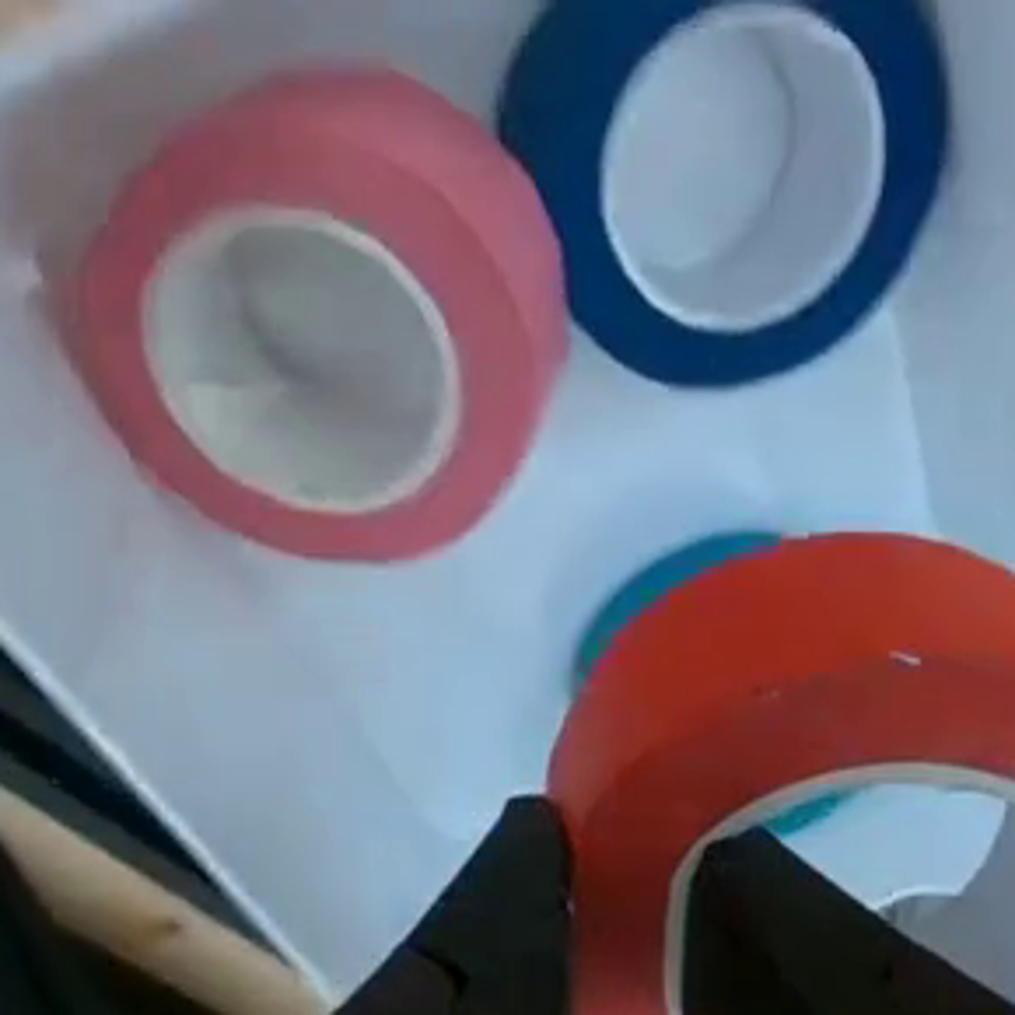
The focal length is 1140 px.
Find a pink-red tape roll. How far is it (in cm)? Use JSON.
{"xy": [341, 145], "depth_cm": 13.5}
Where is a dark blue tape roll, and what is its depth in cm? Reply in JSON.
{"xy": [551, 127], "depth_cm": 15.7}
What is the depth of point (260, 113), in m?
0.137
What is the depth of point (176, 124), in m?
0.161
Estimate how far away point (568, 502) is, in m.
0.213
